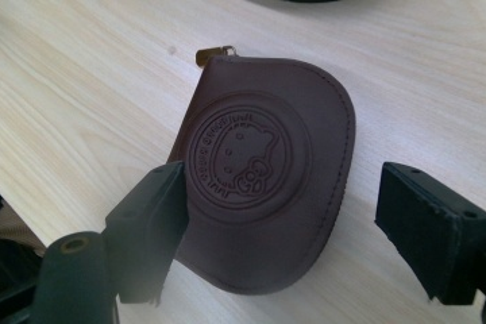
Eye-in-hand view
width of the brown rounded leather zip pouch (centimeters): 8.2
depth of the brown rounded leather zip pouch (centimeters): 13.1
